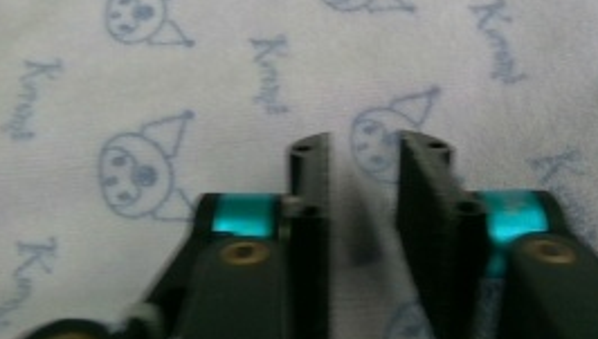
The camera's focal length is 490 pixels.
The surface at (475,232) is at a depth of 8 centimetres.
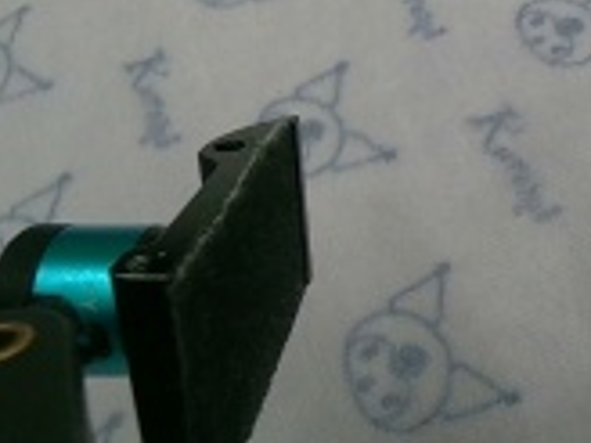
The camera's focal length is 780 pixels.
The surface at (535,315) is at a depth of 13 centimetres.
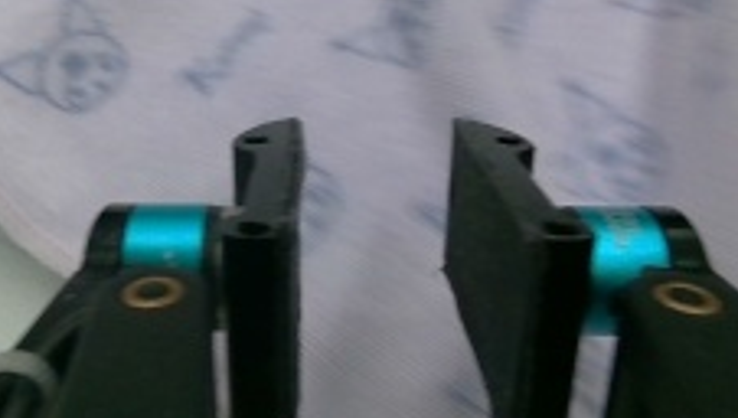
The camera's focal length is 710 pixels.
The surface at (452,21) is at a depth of 16 centimetres.
